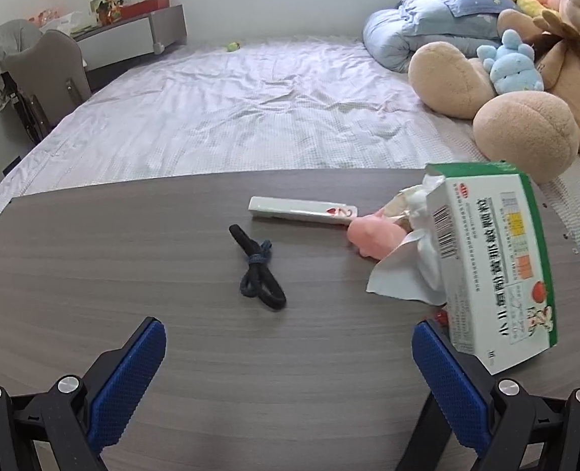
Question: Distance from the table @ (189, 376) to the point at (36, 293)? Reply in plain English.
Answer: As the crow flies, the point at (36, 293) to the table @ (189, 376) is 20 centimeters.

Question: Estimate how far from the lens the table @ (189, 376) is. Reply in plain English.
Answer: From where the picture was taken, the table @ (189, 376) is about 18 centimeters away.

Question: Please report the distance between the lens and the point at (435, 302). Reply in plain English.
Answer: The distance between the lens and the point at (435, 302) is 21 centimeters.

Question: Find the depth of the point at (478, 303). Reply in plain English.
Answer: The point at (478, 303) has a depth from the camera of 15 centimeters.

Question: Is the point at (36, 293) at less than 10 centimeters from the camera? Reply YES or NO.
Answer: NO

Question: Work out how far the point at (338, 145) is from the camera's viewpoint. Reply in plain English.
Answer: From where the picture was taken, the point at (338, 145) is about 56 centimeters away.

